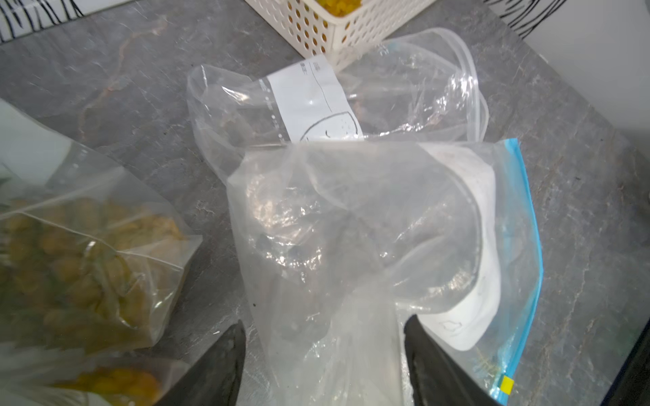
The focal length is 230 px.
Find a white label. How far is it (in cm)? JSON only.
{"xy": [315, 109], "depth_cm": 23.5}
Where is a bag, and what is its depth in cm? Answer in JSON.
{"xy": [98, 244], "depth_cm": 13.4}
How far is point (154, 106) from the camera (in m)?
0.272
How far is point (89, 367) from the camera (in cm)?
14.9
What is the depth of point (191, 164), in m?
0.257
